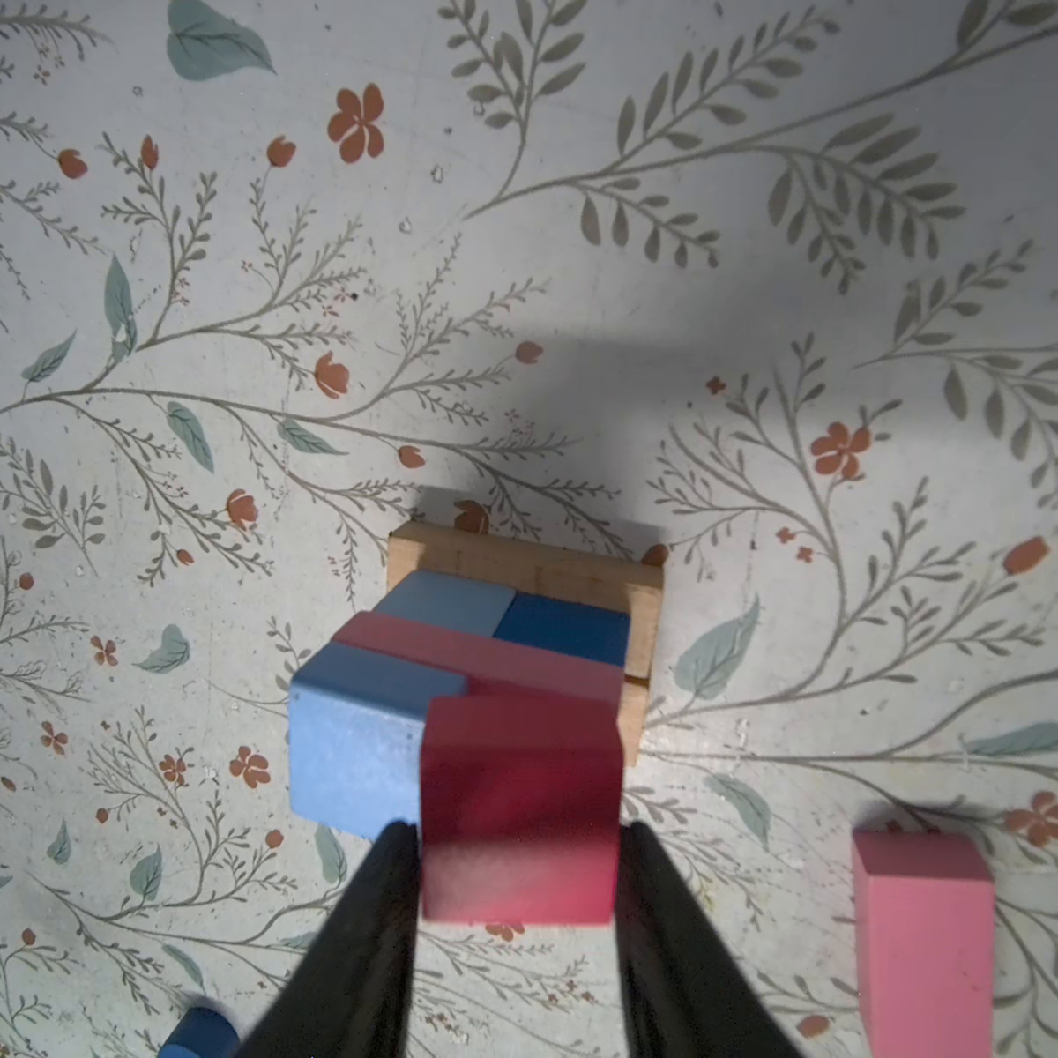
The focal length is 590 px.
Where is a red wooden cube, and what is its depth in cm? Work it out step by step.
Location: (522, 758)
Edges: (420, 805), (619, 809)
Span in pixels = √((619 - 420)² + (809 - 805)²) = 199 px
True span ≈ 2.9 cm
Distance = focal length · true span / span in pixels = 590 · 2.9 / 199 = 8.6 cm
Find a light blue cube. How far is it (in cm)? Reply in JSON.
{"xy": [363, 696], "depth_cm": 10.5}
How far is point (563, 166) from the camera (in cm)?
14.3
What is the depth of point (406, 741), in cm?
10.3
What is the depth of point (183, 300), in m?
0.18
